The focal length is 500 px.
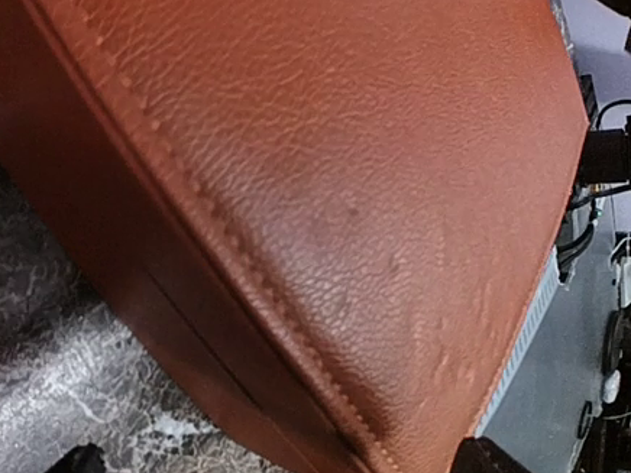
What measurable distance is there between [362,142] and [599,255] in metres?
0.687

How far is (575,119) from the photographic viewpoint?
221 mm

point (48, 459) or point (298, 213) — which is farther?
point (48, 459)

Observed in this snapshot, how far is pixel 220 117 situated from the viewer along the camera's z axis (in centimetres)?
8.2

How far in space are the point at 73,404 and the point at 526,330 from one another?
385 millimetres

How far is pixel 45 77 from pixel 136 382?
119mm

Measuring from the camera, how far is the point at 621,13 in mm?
279

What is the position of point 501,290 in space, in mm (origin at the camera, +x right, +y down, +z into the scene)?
(59, 17, 149)

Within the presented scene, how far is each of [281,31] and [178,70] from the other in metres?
0.026

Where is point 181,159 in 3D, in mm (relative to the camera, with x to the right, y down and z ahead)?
(-22, -12, 78)

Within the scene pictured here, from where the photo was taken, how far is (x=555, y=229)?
0.626 ft

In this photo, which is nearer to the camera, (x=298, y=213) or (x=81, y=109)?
(x=81, y=109)

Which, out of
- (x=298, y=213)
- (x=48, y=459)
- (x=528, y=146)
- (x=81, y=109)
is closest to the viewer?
(x=81, y=109)

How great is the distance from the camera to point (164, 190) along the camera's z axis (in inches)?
3.03

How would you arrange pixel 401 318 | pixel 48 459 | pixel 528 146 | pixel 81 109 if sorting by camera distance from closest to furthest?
pixel 81 109
pixel 401 318
pixel 48 459
pixel 528 146

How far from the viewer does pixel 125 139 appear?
2.88 inches

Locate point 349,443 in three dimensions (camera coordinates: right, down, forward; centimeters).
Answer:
(0.8, 4.8, 10.8)

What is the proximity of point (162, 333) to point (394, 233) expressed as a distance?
7.0 cm

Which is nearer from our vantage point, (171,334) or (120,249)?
(120,249)

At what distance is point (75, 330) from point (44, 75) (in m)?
0.097

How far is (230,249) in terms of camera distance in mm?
84

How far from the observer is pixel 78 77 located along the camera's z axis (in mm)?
67

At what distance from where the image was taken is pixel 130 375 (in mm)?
159
